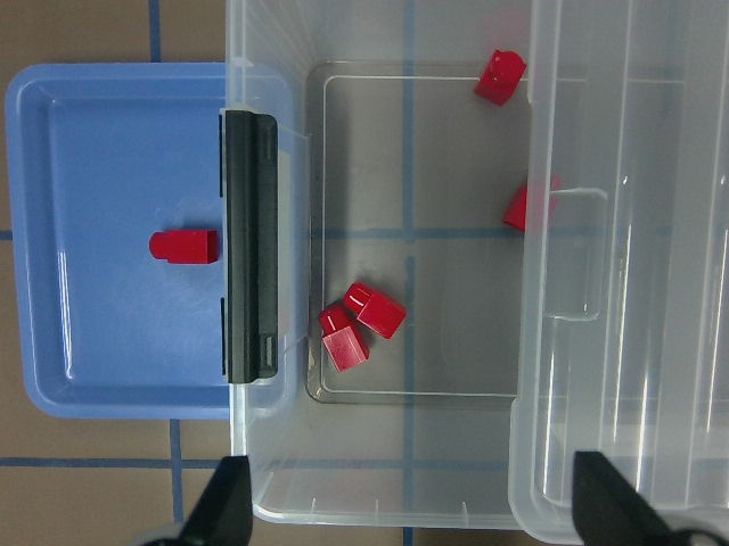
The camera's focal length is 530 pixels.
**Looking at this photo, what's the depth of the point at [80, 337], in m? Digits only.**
0.53

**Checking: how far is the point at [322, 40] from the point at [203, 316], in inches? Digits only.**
11

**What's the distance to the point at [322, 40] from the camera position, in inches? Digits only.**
18

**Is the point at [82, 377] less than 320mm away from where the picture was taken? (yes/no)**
no

